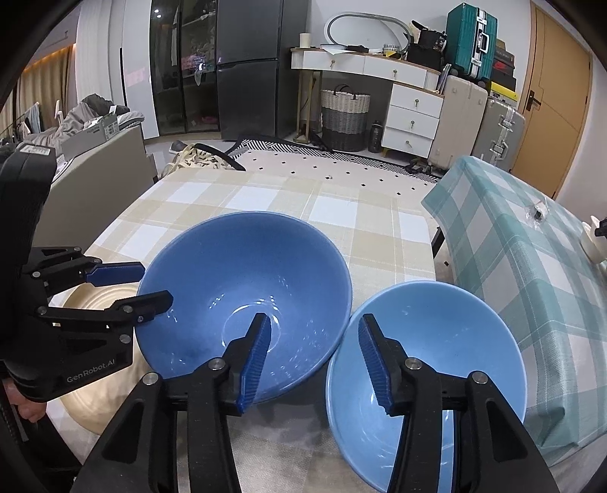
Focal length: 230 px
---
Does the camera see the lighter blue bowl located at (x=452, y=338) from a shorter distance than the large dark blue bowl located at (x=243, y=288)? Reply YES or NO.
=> YES
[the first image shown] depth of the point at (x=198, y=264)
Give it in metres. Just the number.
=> 0.206
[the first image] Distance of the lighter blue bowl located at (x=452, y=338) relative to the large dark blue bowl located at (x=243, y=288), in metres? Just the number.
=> 0.209
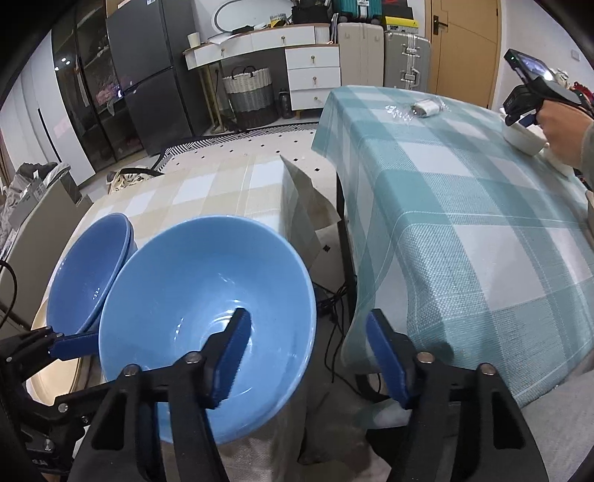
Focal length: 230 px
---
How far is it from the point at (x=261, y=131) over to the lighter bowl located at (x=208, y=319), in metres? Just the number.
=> 1.493
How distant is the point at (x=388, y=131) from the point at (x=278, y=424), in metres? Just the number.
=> 0.362
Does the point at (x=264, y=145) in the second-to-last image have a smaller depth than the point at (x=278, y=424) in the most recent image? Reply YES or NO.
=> NO
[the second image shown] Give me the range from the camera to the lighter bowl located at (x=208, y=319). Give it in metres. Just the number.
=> 0.189
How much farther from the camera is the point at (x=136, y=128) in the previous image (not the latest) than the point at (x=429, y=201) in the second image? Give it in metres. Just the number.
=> 0.242
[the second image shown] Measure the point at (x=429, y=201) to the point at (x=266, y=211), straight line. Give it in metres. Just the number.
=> 0.207
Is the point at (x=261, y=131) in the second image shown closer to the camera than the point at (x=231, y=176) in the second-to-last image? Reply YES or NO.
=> NO
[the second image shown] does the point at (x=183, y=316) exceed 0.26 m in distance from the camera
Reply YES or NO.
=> NO
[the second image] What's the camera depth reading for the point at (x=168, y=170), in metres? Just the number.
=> 1.180
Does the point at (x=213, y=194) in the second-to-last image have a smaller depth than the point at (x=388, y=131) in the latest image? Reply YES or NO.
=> NO
